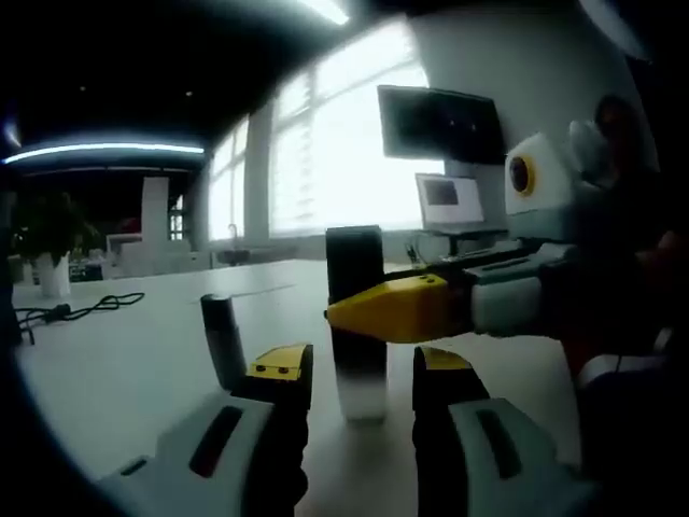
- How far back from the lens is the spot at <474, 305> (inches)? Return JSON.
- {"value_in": 3.2}
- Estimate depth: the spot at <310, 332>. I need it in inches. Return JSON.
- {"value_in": 11.6}
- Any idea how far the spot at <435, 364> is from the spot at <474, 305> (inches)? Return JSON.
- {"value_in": 1.3}
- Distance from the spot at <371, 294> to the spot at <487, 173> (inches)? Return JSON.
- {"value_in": 45.7}
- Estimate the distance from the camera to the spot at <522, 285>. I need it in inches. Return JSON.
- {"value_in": 2.8}
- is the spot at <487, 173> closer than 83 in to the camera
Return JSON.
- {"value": true}
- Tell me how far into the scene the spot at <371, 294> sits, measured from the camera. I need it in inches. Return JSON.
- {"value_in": 3.8}
